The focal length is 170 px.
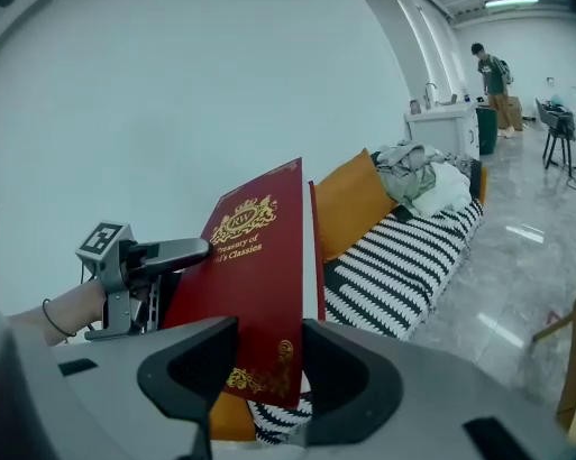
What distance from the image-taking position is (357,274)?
0.691 m

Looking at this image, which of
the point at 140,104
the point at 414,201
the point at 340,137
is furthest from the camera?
the point at 340,137

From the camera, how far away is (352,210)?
805mm

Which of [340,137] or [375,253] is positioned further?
[340,137]

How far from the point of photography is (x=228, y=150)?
2.314ft

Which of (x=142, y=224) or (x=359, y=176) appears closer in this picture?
(x=142, y=224)

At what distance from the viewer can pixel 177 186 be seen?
0.651m

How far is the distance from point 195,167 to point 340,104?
2.917 feet

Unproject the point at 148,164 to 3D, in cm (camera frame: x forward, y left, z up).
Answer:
(57.0, 58.8, 29.0)

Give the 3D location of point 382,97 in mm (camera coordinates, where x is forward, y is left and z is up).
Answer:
(1003, -710, 982)

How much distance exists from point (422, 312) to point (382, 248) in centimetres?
33.8

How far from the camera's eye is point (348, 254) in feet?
2.675

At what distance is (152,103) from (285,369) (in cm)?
94.7

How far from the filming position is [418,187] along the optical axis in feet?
2.553

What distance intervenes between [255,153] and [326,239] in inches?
20.75

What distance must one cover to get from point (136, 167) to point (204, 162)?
1.008ft

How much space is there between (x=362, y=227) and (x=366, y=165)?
31.8 cm

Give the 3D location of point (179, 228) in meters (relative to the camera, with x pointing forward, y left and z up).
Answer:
(0.696, 0.502, 0.011)

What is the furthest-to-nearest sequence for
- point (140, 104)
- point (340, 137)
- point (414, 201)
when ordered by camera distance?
point (340, 137)
point (414, 201)
point (140, 104)

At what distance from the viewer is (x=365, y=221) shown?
85.0 cm

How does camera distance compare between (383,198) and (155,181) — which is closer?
(155,181)

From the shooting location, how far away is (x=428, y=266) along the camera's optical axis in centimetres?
56.2

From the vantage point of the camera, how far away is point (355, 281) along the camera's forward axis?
66.8 centimetres
